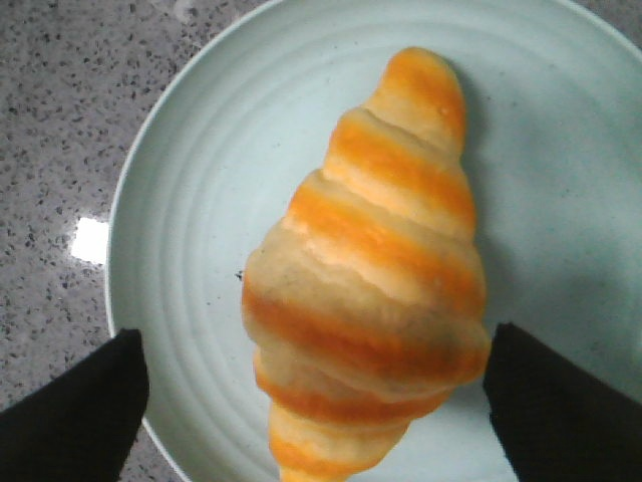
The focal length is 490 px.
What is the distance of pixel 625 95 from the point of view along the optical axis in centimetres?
15.6

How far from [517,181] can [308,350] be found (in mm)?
97

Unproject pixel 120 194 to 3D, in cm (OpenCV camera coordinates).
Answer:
(-7.2, -1.3, 17.5)

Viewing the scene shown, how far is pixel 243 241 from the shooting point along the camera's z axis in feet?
0.624

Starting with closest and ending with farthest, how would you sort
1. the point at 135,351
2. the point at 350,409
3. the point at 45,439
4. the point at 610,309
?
the point at 45,439, the point at 135,351, the point at 350,409, the point at 610,309

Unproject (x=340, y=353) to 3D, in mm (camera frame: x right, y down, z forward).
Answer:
(4, 34, 137)

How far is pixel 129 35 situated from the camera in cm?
19.8

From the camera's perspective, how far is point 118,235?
17.8 centimetres

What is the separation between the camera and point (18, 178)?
0.672ft

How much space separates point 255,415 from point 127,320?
0.195 feet

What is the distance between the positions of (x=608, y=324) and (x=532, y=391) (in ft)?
0.313

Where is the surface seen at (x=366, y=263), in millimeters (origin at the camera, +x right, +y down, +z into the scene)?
(12, 10, 141)

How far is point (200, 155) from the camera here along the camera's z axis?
187 mm

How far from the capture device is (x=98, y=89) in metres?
0.200

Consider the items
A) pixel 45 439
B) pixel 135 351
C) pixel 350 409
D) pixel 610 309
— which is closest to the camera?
pixel 45 439

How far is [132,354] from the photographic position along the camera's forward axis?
10.2 cm

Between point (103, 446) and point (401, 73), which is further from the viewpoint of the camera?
point (401, 73)

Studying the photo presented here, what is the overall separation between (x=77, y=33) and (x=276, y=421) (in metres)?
0.170

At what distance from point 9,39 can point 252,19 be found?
0.371ft

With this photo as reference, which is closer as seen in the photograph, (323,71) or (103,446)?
(103,446)

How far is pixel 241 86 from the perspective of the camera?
182 mm

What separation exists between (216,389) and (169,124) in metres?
0.101

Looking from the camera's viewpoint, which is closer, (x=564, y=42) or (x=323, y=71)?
(x=564, y=42)
